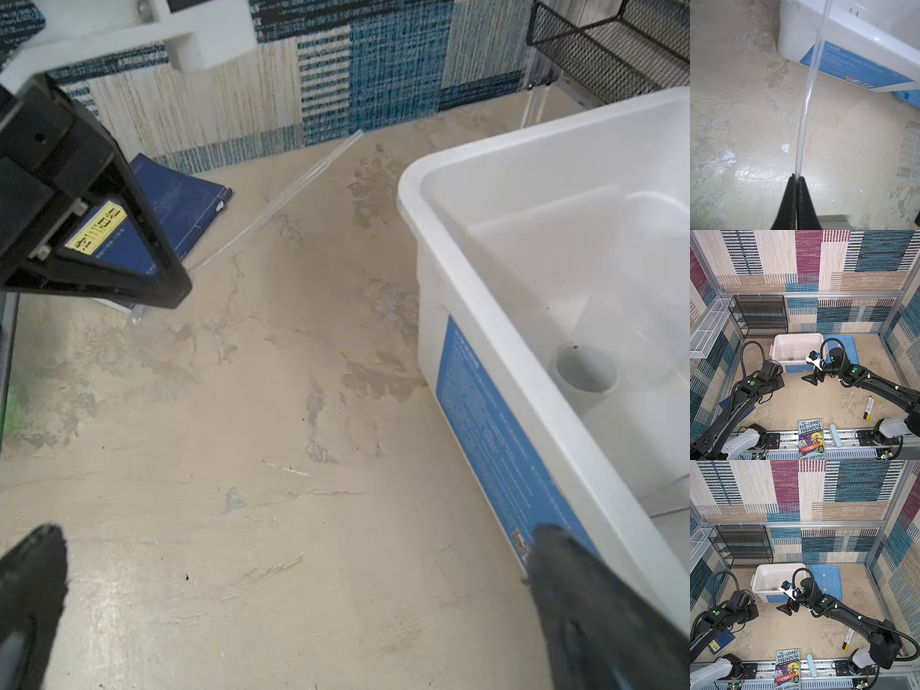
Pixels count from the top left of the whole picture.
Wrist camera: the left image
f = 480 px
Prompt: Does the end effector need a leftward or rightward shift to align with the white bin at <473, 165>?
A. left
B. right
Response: B

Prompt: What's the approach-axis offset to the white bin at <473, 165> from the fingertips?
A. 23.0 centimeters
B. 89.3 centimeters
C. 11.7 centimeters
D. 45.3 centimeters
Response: A

